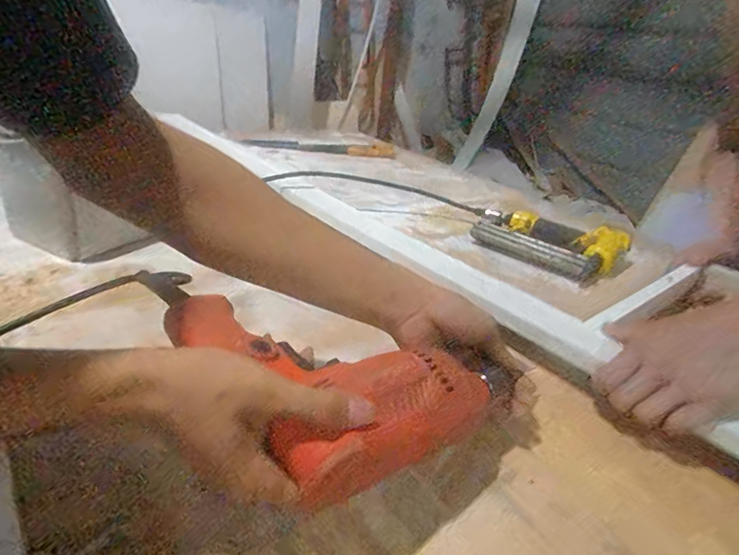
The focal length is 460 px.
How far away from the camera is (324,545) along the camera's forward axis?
29.2 centimetres

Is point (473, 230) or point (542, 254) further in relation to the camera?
point (473, 230)

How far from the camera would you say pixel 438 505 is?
0.330 metres

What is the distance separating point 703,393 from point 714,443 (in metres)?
0.043

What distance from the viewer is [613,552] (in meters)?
0.313

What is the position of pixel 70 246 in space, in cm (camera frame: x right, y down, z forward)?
(-36.9, -3.9, 57.9)

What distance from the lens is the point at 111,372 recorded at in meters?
0.232

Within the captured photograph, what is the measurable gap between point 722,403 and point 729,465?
5.4cm

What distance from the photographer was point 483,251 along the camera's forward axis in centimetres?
81.3

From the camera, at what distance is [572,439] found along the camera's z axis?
0.410m

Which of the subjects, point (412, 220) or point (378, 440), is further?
point (412, 220)

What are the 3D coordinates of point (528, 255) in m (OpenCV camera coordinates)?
(0.267, -0.037, 0.771)

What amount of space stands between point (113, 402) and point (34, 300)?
0.385 m

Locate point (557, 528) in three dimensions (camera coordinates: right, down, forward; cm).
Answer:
(13.3, 17.7, 32.5)

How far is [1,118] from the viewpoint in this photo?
0.282 m

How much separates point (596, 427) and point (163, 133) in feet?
1.435

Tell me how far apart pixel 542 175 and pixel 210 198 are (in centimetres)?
95.2

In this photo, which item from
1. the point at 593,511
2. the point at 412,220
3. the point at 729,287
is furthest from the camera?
the point at 412,220

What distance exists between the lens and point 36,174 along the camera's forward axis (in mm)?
549

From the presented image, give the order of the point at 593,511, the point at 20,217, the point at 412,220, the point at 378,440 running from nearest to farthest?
the point at 378,440, the point at 593,511, the point at 20,217, the point at 412,220

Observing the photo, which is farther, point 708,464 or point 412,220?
point 412,220

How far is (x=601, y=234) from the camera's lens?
2.639 ft

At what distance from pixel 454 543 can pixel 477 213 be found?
695mm
